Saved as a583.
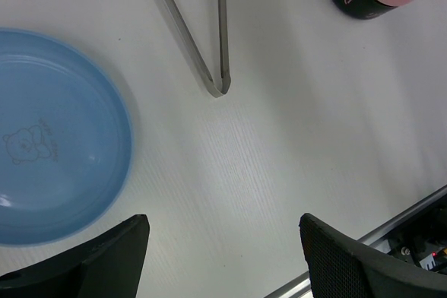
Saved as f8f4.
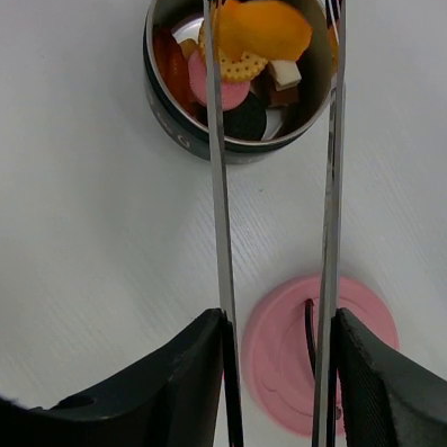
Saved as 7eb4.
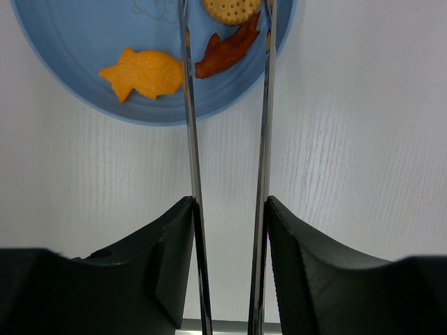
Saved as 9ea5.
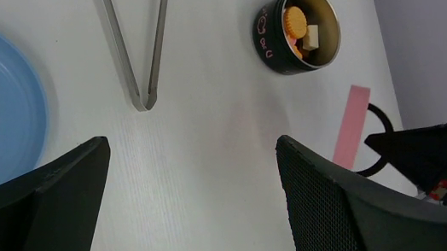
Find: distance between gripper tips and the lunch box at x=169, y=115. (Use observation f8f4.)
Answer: Approx. 7 inches.
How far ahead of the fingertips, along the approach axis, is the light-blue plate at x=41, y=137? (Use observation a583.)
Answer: Approx. 6 inches.
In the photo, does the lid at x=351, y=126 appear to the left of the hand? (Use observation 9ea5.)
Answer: Nope.
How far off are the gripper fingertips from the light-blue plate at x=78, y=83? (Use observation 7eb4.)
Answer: Approx. 6 inches.
